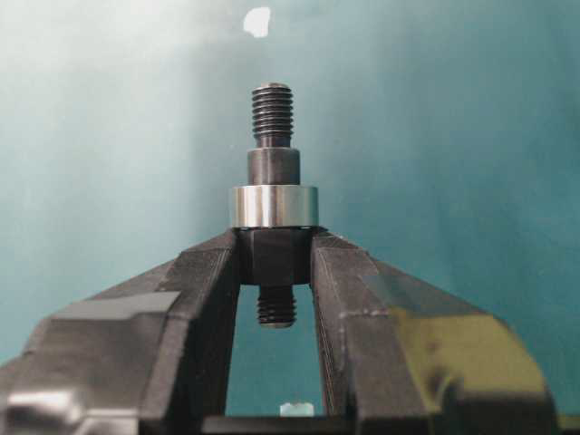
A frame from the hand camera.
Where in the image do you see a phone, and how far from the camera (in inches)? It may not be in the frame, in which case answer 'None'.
None
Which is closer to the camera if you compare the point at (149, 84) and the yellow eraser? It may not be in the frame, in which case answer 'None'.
None
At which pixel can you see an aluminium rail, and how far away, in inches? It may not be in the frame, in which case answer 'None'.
None
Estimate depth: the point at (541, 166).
Around 8.7in.
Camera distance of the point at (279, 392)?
I'd say 8.0in.
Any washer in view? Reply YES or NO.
YES
